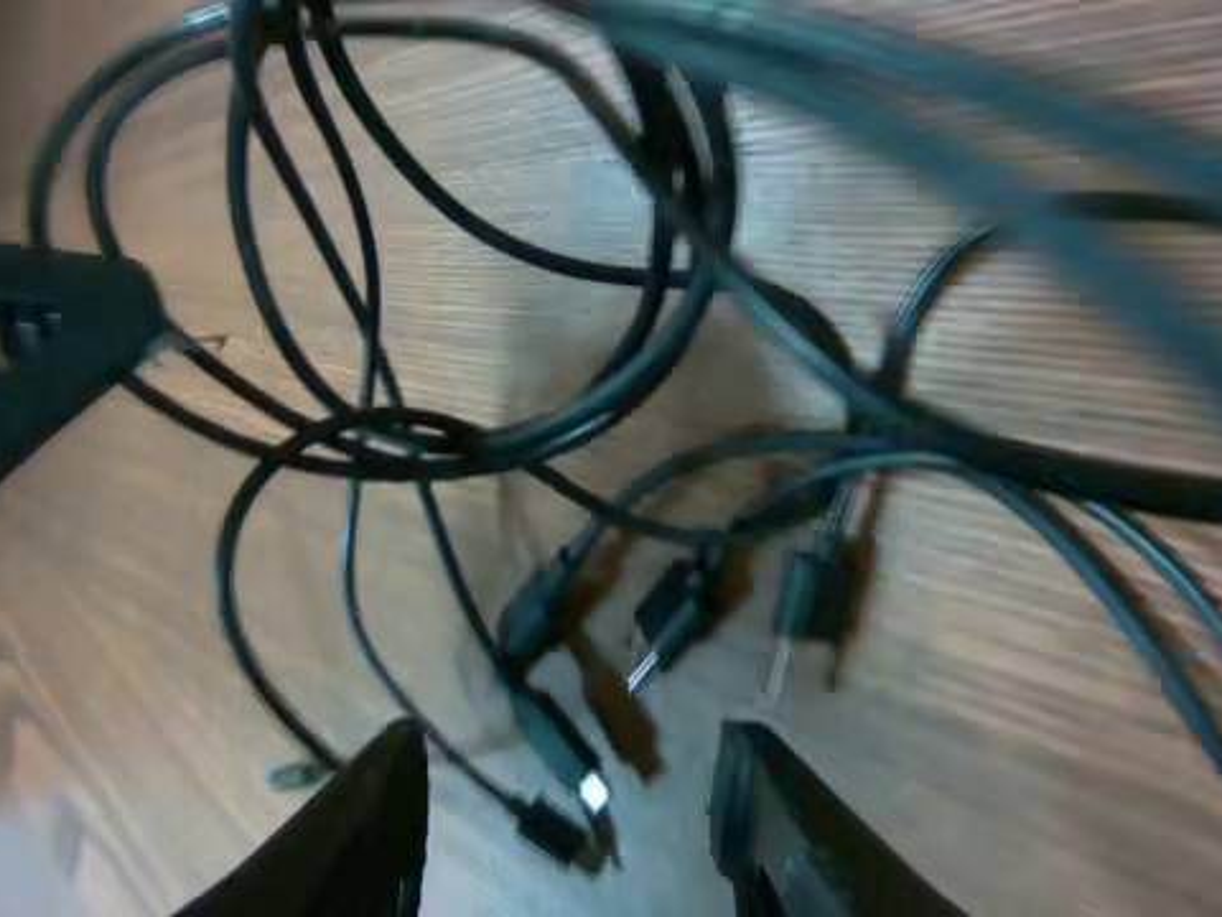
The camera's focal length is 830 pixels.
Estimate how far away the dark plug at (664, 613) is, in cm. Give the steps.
Actual size: about 1.5 cm
Endpoints: (645, 599), (698, 638)
Size in the image = sqrt((698 - 645)^2 + (638 - 599)^2) = 66 px
Distance = focal length * actual size / size in the image = 830 * 1.5 / 66 = 18.9 cm
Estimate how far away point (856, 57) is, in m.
0.16
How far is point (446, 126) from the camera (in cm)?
25.0
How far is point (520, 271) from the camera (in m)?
0.23
